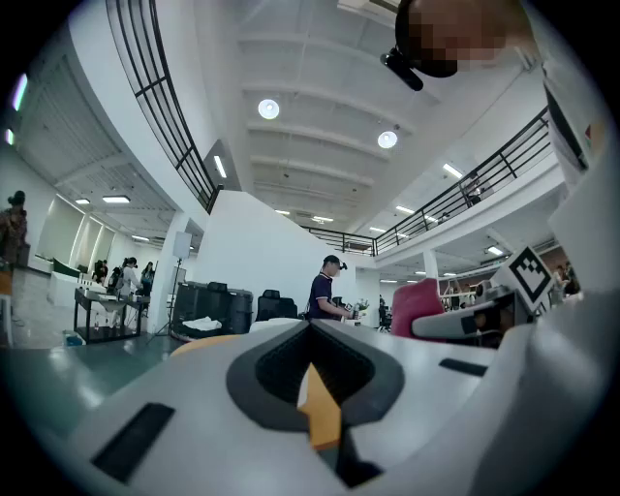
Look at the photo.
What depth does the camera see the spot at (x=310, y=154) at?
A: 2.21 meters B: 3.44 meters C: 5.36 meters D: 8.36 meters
C
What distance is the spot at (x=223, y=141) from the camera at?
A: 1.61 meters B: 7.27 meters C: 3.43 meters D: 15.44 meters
C
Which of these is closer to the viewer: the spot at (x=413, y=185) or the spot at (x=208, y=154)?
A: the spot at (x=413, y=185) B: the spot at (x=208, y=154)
B
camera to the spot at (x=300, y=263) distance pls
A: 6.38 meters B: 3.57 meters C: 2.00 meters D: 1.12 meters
B
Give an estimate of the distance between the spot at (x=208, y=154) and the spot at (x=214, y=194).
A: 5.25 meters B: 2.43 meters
B
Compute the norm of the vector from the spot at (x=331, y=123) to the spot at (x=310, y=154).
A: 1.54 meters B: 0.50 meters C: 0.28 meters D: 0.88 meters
A
